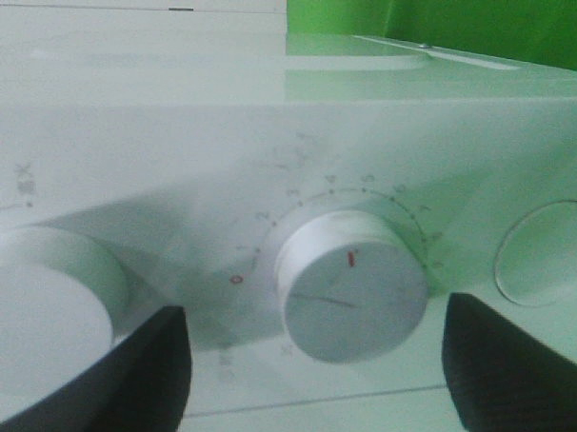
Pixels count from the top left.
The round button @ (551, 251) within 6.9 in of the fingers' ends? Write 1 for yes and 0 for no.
1
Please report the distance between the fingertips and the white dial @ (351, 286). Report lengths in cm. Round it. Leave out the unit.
2
